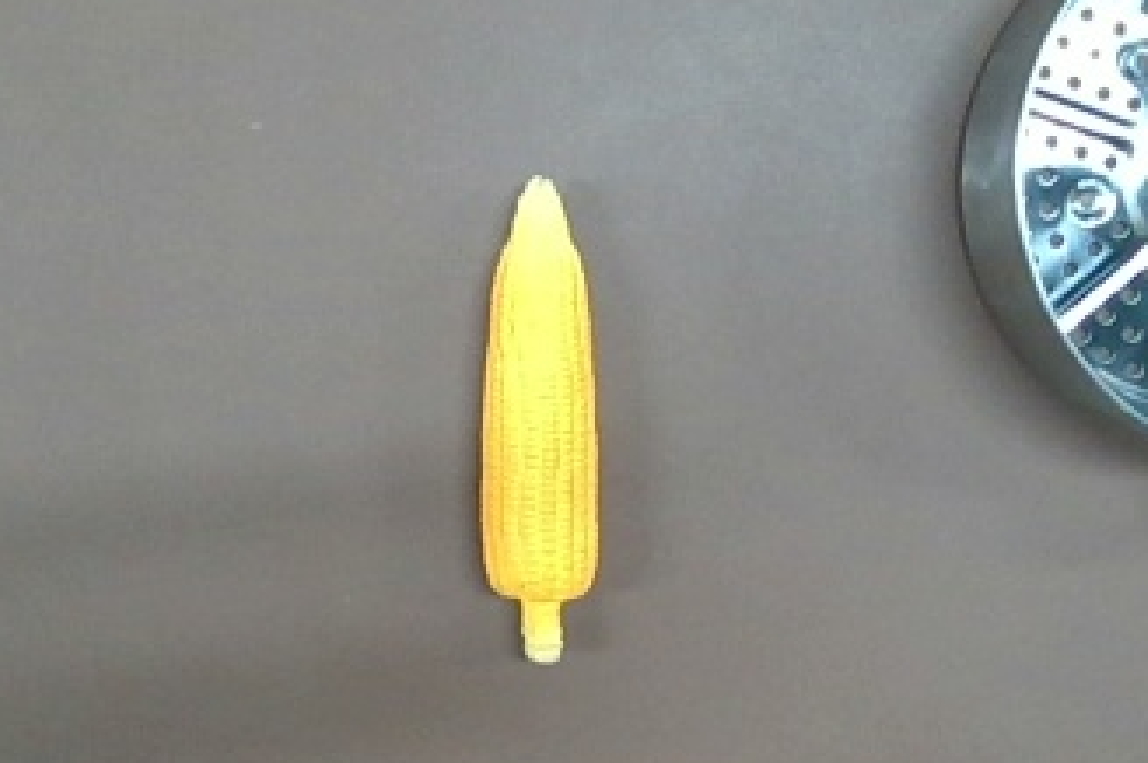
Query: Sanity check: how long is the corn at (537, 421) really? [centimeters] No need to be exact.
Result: 21 centimeters
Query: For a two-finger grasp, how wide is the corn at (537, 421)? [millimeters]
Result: 46 millimeters
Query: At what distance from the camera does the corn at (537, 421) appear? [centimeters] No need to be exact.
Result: 57 centimeters
